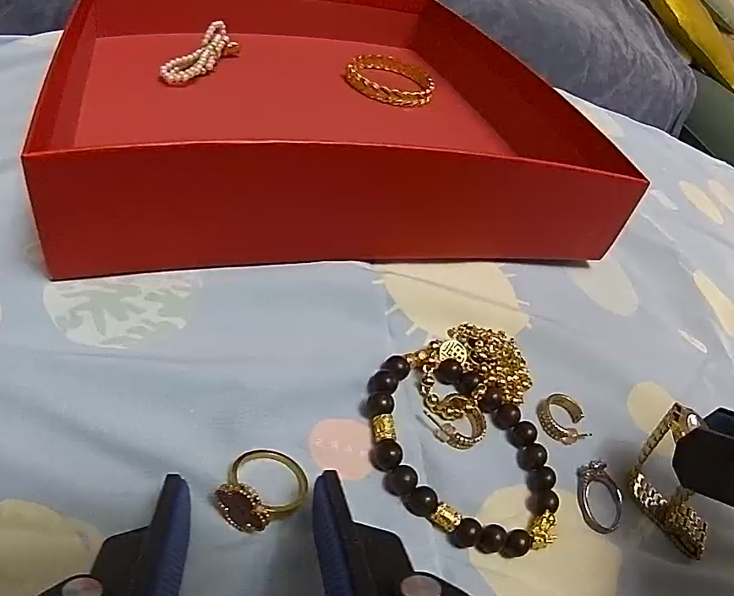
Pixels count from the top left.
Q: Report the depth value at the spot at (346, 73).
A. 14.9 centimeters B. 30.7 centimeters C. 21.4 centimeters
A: B
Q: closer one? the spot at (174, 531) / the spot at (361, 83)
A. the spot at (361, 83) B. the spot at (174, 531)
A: B
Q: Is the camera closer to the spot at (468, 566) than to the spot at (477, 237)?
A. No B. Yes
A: B
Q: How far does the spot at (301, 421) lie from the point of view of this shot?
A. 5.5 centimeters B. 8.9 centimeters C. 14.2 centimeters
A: C
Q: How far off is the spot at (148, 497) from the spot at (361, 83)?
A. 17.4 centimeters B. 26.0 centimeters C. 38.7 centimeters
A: B
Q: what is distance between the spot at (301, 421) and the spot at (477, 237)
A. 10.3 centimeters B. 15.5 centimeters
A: A
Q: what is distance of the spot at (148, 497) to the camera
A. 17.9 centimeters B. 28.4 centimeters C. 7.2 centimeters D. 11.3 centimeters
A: D
